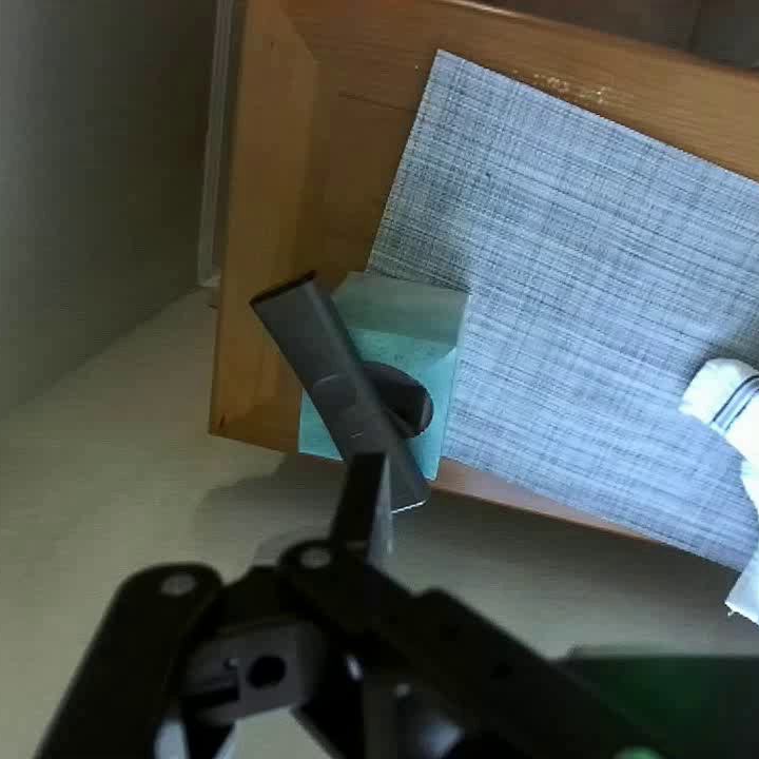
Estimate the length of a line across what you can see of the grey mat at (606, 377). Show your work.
Physical span: about 33.2 cm
Edges: (555, 501), (698, 159)
Span in the image = sqrt((698 - 555)^2 + (501 - 159)^2) = 371 px
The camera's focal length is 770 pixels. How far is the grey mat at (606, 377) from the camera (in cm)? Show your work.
Distance = focal length * physical span / span in the image = 770 * 33.2 / 371 = 68.9 cm
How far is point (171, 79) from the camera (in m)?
1.034
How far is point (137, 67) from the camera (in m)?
0.952
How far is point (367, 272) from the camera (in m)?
0.678
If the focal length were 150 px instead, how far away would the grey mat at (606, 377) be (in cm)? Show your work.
Distance = focal length * physical span / span in the image = 150 * 33.2 / 371 = 13.4 cm
